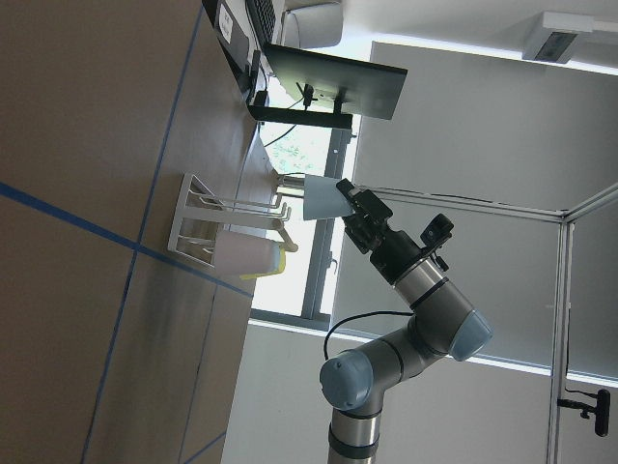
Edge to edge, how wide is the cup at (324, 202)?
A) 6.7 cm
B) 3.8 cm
A

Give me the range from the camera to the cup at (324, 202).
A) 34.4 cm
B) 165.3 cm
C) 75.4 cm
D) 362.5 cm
C

